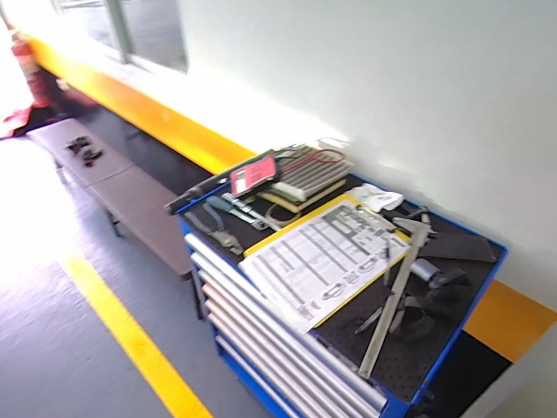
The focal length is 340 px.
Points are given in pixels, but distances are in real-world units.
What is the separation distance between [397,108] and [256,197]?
16.28 inches

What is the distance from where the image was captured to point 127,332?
1637 mm

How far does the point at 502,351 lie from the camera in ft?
3.213

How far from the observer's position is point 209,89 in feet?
4.329

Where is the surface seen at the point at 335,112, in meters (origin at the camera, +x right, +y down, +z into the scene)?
(0.151, -0.256, 0.904)

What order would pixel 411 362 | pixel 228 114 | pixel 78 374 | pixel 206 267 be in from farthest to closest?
pixel 78 374 → pixel 228 114 → pixel 206 267 → pixel 411 362

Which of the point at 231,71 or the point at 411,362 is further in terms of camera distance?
the point at 231,71

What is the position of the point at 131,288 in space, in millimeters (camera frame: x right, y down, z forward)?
(-783, 424, 1811)

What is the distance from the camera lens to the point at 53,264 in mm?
1912

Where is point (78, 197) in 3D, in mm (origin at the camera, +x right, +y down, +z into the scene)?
(-1413, -85, 2402)

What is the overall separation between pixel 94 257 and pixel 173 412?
3.422ft

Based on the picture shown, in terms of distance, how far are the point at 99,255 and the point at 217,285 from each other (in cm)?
136.2

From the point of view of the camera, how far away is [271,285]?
2.308ft

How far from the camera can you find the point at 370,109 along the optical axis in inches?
31.98

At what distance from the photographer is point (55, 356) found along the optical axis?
1553 millimetres

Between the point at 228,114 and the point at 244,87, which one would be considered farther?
the point at 228,114

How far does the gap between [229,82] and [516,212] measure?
0.945 meters

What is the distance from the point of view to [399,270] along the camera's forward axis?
0.752 metres

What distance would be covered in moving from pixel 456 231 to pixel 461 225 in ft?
0.220

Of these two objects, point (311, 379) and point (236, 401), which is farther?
point (236, 401)

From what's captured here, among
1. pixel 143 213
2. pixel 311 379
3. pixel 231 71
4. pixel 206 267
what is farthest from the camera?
pixel 143 213

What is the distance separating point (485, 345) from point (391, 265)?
0.498m

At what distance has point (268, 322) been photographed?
80.7 centimetres
